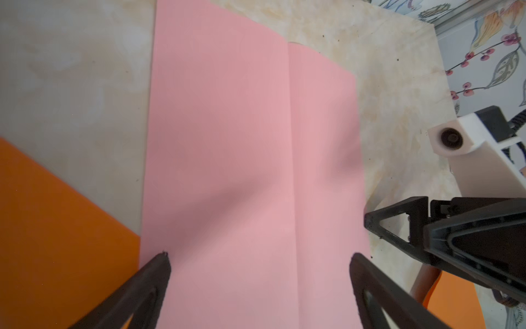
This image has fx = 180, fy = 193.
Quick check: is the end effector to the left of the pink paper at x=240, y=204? No.
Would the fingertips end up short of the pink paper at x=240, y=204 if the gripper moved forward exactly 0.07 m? No.
